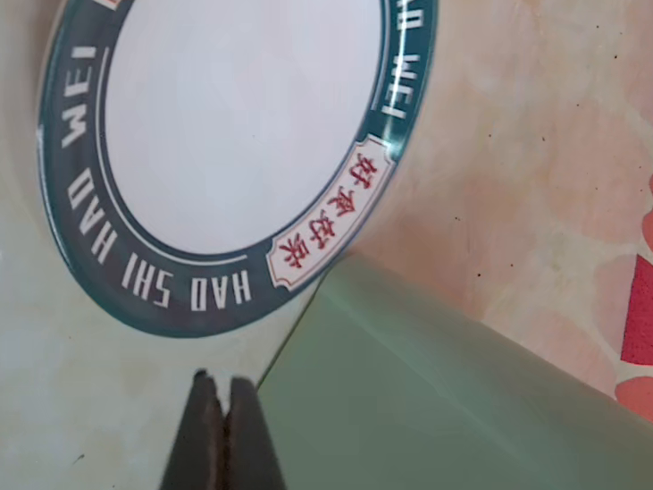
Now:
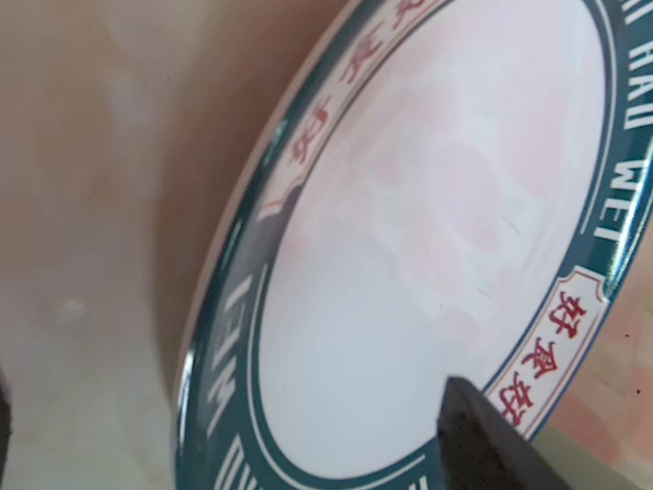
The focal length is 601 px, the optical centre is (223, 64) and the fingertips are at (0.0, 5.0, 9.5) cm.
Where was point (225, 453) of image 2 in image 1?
[78, 173]
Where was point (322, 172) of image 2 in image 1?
[153, 8]
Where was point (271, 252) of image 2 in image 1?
[110, 40]
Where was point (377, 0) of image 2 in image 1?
out of view
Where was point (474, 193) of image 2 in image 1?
[278, 51]
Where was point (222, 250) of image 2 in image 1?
[67, 7]
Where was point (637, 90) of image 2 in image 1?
out of view
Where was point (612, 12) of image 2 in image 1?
out of view
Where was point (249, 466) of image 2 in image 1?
[98, 197]
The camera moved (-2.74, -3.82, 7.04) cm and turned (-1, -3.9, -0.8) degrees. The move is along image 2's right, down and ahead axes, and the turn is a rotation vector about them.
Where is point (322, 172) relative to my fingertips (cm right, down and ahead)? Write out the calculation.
Same point in image 1: (153, 8)
Lens distortion: small
With the camera's turn undone = (153, 8) rotated by (1, 3.9, 0.8) degrees = (195, -3)
Shift in y = -3 - 172 = -175 px
Pixels from centre = -3 - 64 = -67 px
Depth = (focal length × move down - pixels from centre × move ahead) / shift = (601 × (-3.82) - (-67) × 7.04) / (-175) = (-2295.82 - (-471.68)) / (-175) = -1824.14 / (-175) = 10.4 cm
Right of the camera = (x - centre x) × depth / focal length = (322 - 223) × 10.4 / 601 = 1.7 cm
Down from the camera = (y - centre y) × depth / focal length = (172 - 64) × 10.4 / 601 = 1.9 cm
From the fingertips = (right, down, depth) - fingertips = (1.7, 1.9, 10.4) - (0.0, 5.0, 9.5) = (1.7, -3.1, 0.9) cm
Would closing now pinch that exact spot? no
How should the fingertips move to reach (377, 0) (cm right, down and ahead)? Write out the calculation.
Same point in image 1: out of view, so can't triangulate
Estimated depth ≈ 9.6 cm
Right of the camera = (x - centre x) × depth / focal length = (377 - 223) × 9.6 / 601 = 2.5 cm
Down from the camera = (y - centre y) × depth / focal length = (0 - 64) × 9.6 / 601 = -1.0 cm
From the fingertips = (right, down, depth) - fingertips = (2.5, -1.0, 9.6) - (0.0, 5.0, 9.5) = (2.5, -6.0, 0.1) cm
Would closing now pinch that exact spot? no
